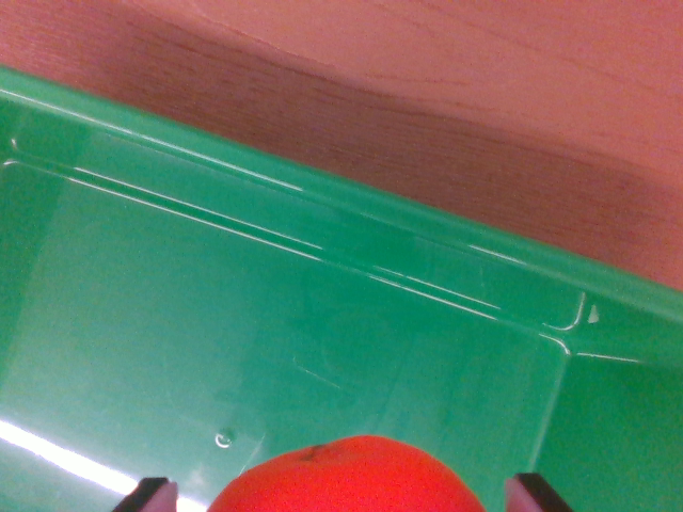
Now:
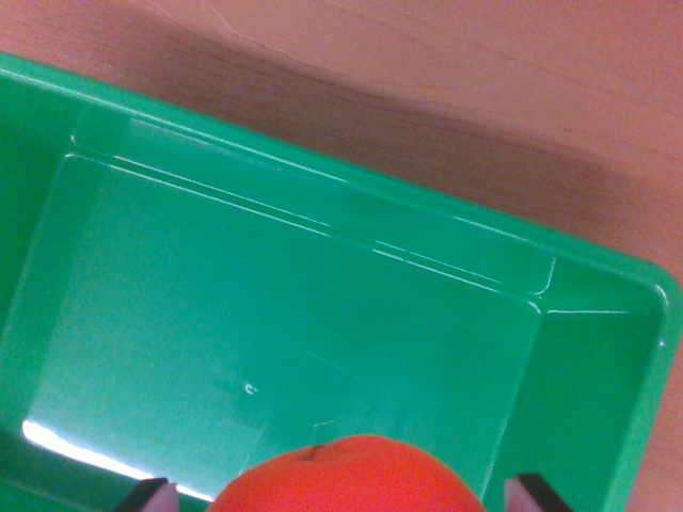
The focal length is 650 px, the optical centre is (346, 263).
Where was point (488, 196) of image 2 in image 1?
[506, 213]
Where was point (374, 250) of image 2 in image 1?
[369, 275]
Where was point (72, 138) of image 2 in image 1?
[13, 142]
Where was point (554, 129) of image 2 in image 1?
[585, 133]
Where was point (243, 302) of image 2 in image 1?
[216, 336]
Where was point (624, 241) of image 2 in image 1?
[668, 267]
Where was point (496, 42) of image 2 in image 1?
[517, 29]
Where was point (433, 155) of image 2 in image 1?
[441, 163]
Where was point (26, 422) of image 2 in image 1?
out of view
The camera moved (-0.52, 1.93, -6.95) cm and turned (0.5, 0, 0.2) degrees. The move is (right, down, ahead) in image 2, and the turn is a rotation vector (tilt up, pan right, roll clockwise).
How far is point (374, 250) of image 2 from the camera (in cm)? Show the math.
Match in image 1: (369, 275)
Lens distortion: small
Without the rotation = (369, 275) rotated by (-0.5, 0, -0.2) degrees = (369, 281)
Parallax in y = 281 − 250 = 31 px
Pixels from centre = 281 − 263 = 18 px
Depth = (focal length × move down − pixels from centre × move ahead) / parallax = (650 × 1.93 − 18 × (-6.95)) / 31 = (1254.5 − (-125.1)) / 31 = 1379.6 / 31 = 44.5 cm
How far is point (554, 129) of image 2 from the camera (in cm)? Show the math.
Match in image 1: (585, 133)
Lens distortion: small
Without the rotation = (585, 133) rotated by (-0.5, 0, -0.2) degrees = (584, 138)
Parallax in x = 584 − 554 = 30 px
Pixels from centre = 584 − 346 = 238 px
Depth = (focal length × move right − pixels from centre × move ahead) / parallax = (650 × (-0.52) − 238 × (-6.95)) / 30 = (-338 − (-1654.1)) / 30 = 1316.1 / 30 = 43.9 cm
